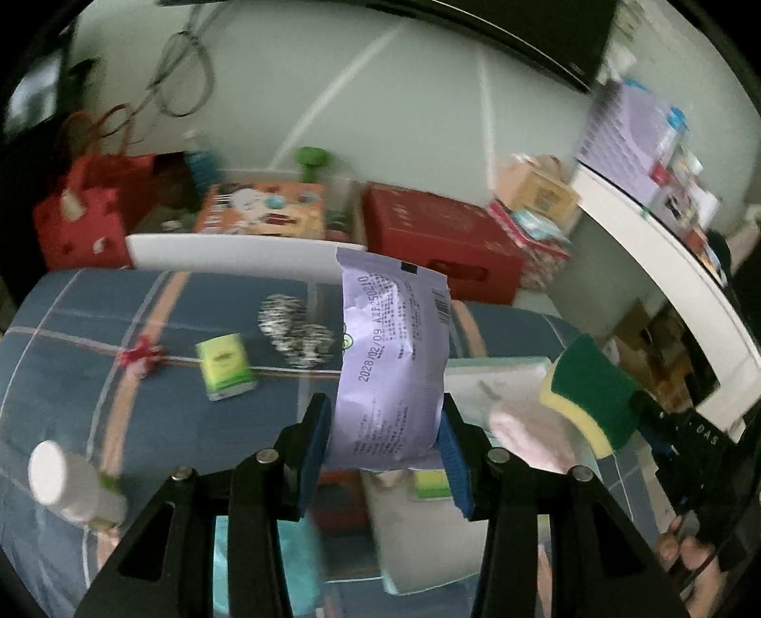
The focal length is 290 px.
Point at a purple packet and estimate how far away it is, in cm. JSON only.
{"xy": [393, 362], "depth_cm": 10.4}
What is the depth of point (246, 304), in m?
0.355
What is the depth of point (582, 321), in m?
1.240
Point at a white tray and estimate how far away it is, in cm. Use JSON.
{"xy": [495, 376], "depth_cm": 37.3}
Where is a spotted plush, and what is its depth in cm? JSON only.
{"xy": [295, 333], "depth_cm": 31.1}
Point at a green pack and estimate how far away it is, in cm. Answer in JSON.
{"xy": [224, 366], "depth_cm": 26.4}
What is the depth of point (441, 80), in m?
0.472
